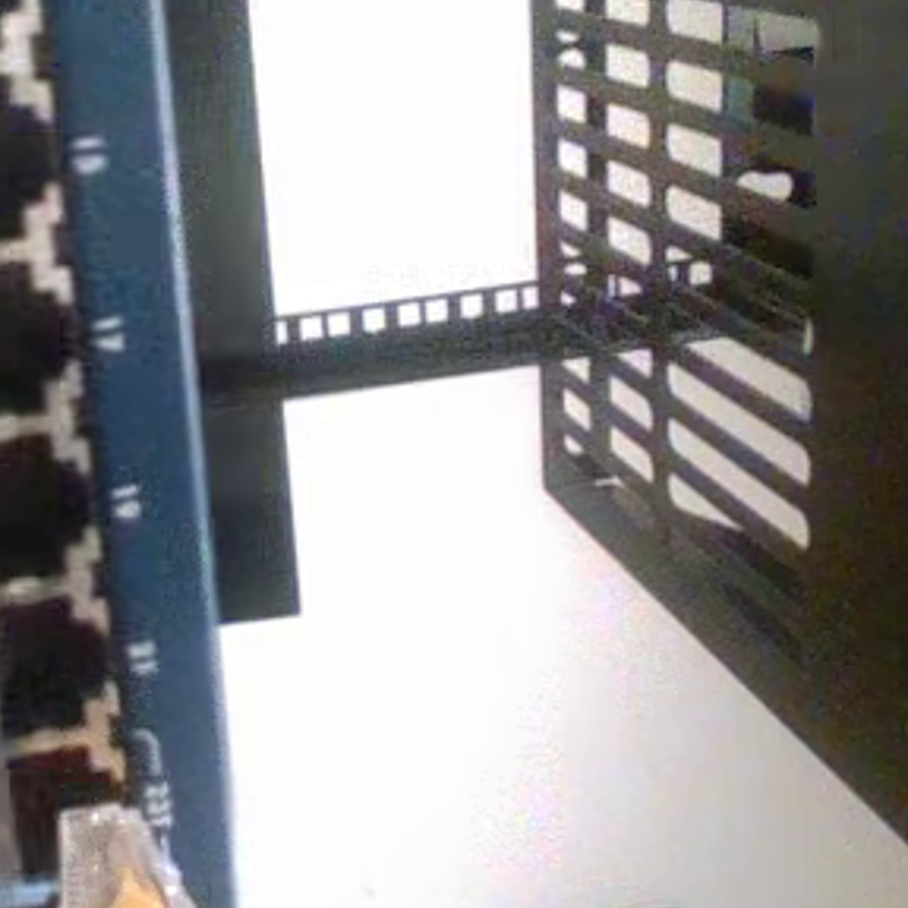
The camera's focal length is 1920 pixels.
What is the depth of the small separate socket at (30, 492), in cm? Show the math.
Physical size ≈ 1.2 cm
Edges: (24, 440), (41, 578)
Size in the image = √((41 - 24)² + (578 - 440)²) = 139 px
Depth = focal length · physical size / size in the image = 1920 · 1.2 / 139 = 16.6 cm
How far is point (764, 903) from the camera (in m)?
3.980
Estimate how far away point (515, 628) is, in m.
3.691
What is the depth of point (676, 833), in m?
3.901
